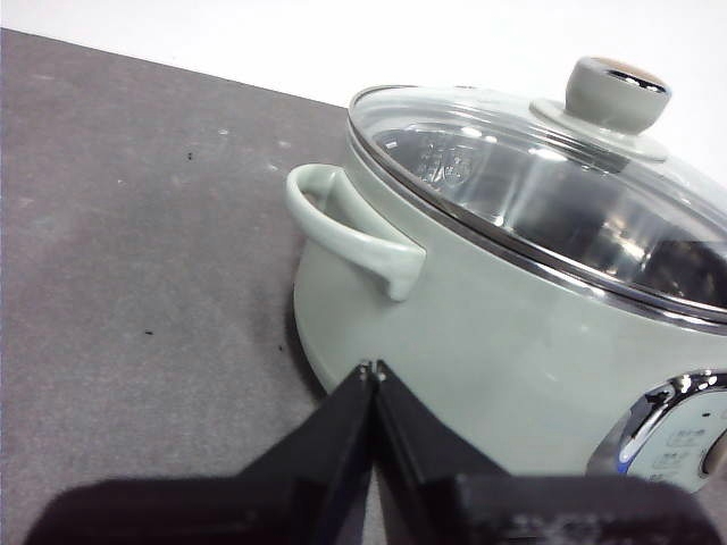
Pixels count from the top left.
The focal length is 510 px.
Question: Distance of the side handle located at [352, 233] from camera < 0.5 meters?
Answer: Yep.

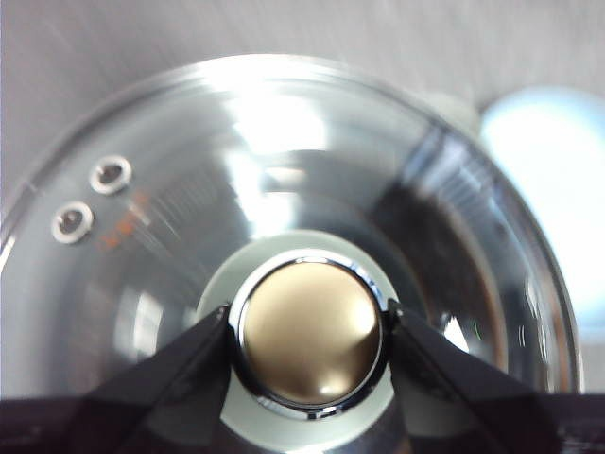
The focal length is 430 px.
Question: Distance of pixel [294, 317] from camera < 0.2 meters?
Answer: Yep.

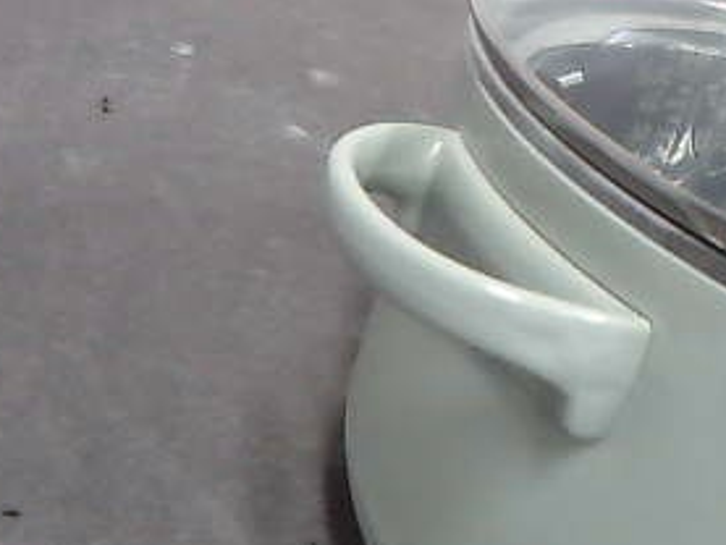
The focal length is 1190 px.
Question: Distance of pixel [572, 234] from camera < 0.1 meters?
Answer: Nope.

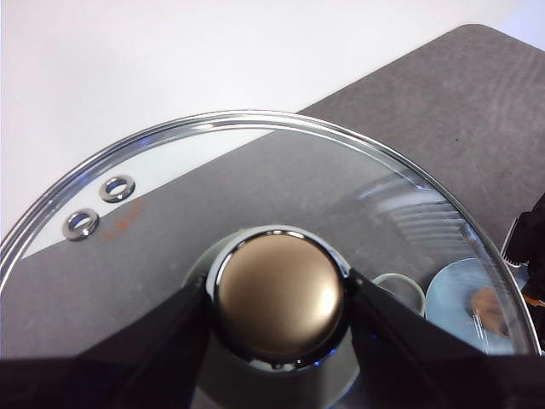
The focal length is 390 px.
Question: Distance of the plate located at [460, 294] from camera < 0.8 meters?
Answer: Yep.

